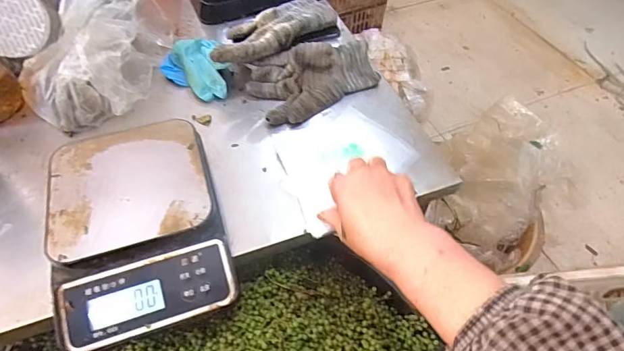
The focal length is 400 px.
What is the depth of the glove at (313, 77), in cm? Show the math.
Opposite edges: (254, 96), (364, 42)
True size ≈ 16.3 cm
Size in the image = √((364 - 254)² + (96 - 42)²) = 123 px
Depth = focal length × true size / size in the image = 400 × 16.3 / 123 = 53.0 cm
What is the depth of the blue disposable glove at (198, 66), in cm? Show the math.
Opposite edges: (159, 66), (228, 66)
True size ≈ 9.4 cm
Size in the image = 228 - 159 = 69 px
Depth = focal length × true size / size in the image = 400 × 9.4 / 69 = 54.5 cm
